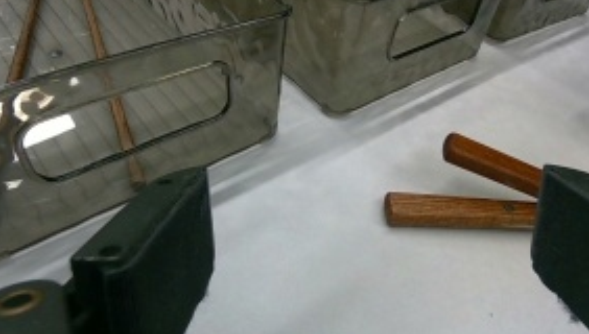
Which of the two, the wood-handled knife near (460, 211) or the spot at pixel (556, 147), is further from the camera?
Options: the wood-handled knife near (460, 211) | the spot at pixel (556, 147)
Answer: the spot at pixel (556, 147)
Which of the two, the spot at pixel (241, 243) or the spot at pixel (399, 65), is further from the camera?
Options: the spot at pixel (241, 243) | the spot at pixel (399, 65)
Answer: the spot at pixel (399, 65)
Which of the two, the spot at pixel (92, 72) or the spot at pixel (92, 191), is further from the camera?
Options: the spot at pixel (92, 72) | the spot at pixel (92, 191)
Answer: the spot at pixel (92, 191)
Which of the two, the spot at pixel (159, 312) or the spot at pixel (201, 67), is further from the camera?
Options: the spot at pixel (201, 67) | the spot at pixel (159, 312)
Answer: the spot at pixel (201, 67)
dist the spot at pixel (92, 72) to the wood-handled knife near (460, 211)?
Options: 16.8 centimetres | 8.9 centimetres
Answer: 16.8 centimetres
